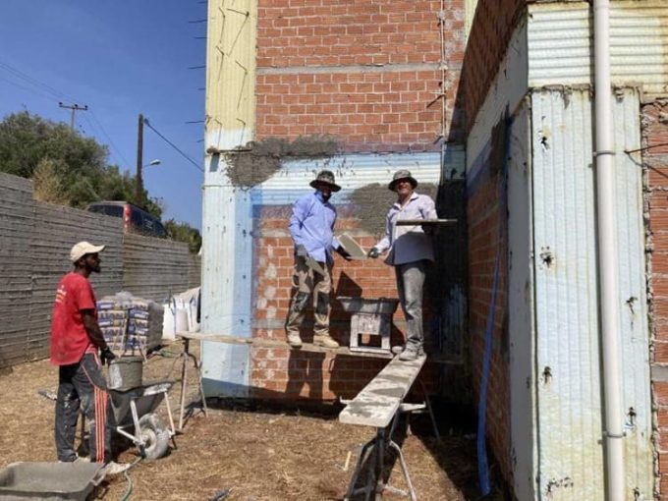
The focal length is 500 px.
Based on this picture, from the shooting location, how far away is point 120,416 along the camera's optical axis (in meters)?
4.79

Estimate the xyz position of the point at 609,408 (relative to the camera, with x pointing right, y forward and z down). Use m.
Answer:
(1.57, 2.84, 0.90)

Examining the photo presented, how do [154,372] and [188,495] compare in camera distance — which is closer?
[188,495]

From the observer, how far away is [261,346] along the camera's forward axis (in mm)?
6211

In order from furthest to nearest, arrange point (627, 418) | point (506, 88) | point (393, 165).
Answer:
point (393, 165)
point (506, 88)
point (627, 418)

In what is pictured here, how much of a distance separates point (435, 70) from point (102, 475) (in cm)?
563

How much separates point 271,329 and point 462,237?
267 cm

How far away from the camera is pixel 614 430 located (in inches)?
111

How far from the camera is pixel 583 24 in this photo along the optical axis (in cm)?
307

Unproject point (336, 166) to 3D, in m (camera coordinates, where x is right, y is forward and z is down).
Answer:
(0.03, 6.43, -1.08)

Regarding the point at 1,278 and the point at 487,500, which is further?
the point at 1,278

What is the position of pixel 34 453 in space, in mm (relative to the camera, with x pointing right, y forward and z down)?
(-3075, 5141, 2086)

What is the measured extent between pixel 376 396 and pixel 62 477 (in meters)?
2.59

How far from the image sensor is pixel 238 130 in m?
6.61

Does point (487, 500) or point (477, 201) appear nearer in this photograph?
point (487, 500)

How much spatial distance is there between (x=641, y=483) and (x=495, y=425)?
4.60 ft

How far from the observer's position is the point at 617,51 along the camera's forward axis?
304 centimetres

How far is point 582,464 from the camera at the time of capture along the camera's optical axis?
2.92 m

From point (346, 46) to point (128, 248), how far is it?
9957 mm

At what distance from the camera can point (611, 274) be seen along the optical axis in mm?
2885

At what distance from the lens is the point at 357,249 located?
5.94 meters

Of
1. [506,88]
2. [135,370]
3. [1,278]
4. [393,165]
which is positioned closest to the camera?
[506,88]

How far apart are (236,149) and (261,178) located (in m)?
0.52
